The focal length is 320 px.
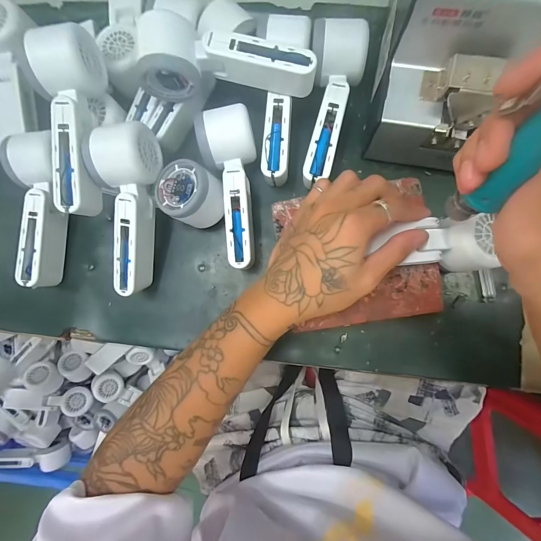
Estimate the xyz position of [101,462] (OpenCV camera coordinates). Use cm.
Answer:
(-14.4, 16.3, 26.9)

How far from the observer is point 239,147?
325 mm

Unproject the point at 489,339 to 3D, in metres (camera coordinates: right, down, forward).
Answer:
(0.222, 0.070, 0.319)

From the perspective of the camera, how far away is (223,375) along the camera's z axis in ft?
0.855

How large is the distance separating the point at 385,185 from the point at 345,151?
11.1cm

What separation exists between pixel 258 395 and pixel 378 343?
0.248 metres

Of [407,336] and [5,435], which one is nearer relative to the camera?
[407,336]

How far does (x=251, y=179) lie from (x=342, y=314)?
0.176m

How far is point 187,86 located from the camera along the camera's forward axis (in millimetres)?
309

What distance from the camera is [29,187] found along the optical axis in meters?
0.344

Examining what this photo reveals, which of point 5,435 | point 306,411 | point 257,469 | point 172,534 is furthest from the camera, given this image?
point 5,435

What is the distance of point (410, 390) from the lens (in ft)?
1.513

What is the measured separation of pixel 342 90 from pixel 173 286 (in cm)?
27.1

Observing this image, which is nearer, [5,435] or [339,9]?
[339,9]

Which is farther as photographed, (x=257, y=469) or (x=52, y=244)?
(x=257, y=469)

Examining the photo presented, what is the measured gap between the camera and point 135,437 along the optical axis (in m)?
0.261

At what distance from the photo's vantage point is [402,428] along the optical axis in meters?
0.449

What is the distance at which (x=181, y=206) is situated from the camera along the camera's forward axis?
0.990 ft

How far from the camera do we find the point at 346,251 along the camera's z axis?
234 millimetres

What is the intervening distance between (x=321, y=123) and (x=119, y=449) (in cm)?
34.8

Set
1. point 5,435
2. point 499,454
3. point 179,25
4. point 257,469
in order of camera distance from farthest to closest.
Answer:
1. point 499,454
2. point 5,435
3. point 257,469
4. point 179,25

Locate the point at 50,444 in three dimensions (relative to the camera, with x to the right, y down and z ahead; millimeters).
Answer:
(-488, 387, 701)

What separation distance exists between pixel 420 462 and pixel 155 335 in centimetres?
36.2
